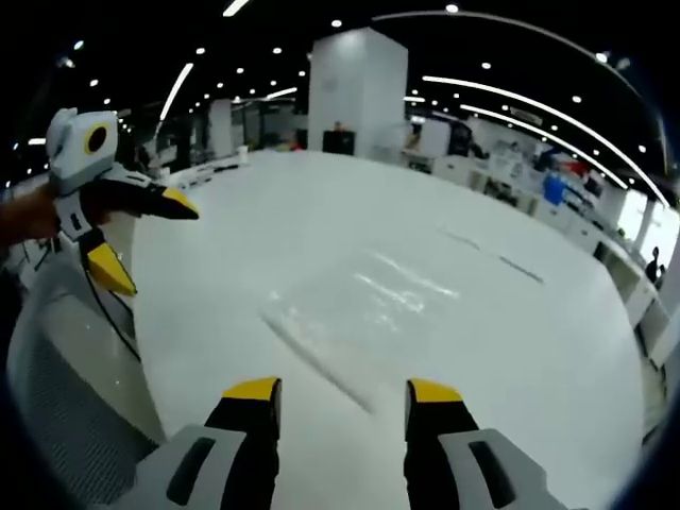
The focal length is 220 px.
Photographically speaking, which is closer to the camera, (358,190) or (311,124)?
(358,190)

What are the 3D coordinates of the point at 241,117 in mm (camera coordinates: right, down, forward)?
(-2318, -3542, 3954)

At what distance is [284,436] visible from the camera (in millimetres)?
144

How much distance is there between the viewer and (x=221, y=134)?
3.905 metres

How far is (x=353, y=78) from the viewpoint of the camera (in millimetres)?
1893

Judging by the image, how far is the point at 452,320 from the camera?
0.839 feet

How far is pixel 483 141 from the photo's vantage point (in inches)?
152.87

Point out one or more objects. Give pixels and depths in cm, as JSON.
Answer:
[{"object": "bag", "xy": [361, 303], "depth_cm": 27.6}, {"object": "white pillar", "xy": [356, 90], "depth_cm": 196.3}]

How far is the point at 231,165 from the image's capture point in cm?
97.6

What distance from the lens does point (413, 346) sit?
8.87 inches

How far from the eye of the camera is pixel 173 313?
0.232 metres

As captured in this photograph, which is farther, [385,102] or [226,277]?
[385,102]

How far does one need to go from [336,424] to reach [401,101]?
10.729 ft

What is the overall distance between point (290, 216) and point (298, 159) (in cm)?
77.2

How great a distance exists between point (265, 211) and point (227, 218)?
9.0cm

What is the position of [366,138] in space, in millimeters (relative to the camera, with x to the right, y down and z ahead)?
(286, -1533, 2297)

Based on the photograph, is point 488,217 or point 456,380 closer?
point 456,380

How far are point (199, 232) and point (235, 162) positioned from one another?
0.925m
